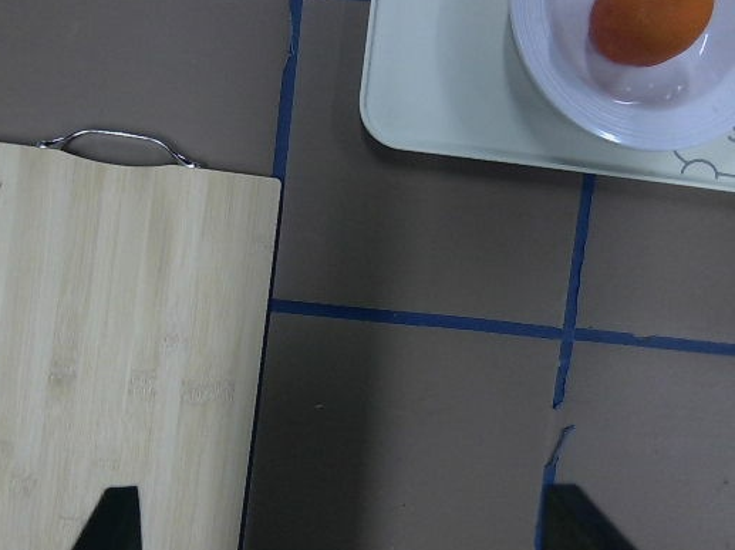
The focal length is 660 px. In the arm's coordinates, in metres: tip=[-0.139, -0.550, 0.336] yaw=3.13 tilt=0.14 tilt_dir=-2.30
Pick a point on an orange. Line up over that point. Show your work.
Orange: at (651, 12)
Spot straight below the gripper: (263, 341)
Error right in the image ≈ 0.261 m
Error up in the image ≈ 0.220 m
Image right, in the arm's axes = (cos(yaw), sin(yaw)) = (cos(3.13), sin(3.13)) = (-1.000, 0.012)
Image up, in the arm's axes = (-sin(yaw), cos(yaw)) = (-0.012, -1.000)
Move = error right × image right + error up × image up = 0.261 × (-1.000, 0.012) + 0.220 × (-0.012, -1.000) = (-0.264, -0.217) m
New position = tip + move = (-0.139, -0.550) + (-0.264, -0.217) = (-0.403, -0.767) m
Length of the move = √((-0.264)² + (-0.217)²) = 0.342 m
Lined up before the move (within 0.02 m)? 0.342 ≥ 0.02, so no
